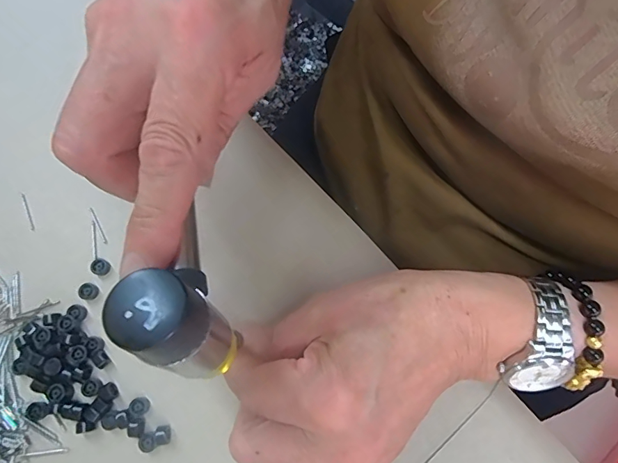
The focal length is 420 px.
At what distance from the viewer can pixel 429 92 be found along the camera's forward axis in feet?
0.726

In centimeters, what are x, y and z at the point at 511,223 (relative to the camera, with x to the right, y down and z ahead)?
(11.9, -0.5, 24.3)

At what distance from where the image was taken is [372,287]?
189mm

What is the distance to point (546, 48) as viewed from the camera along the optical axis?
0.483 feet

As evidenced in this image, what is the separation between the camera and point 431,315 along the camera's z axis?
17.7cm

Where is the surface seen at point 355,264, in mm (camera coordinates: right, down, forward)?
(27, 19, 241)

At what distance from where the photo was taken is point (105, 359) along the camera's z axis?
228 millimetres

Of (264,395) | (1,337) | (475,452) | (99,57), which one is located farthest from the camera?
(1,337)

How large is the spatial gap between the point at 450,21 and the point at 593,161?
0.270ft

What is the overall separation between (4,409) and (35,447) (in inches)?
1.00

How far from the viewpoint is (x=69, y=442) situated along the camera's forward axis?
0.219m

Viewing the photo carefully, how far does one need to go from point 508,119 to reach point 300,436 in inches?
5.96

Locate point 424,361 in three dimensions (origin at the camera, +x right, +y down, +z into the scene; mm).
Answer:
(48, 54, 174)

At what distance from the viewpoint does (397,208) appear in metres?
0.270

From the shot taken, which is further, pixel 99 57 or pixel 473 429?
pixel 473 429

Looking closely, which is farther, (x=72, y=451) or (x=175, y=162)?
(x=72, y=451)

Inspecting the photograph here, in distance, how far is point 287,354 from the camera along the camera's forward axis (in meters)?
0.199

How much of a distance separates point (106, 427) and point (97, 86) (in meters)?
0.170

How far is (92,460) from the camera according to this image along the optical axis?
0.710ft

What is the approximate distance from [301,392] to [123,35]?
138mm

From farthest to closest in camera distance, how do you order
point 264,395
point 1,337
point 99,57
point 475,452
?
point 1,337 > point 475,452 > point 264,395 > point 99,57

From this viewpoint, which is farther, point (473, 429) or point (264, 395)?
point (473, 429)

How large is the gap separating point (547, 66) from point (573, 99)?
0.049 feet
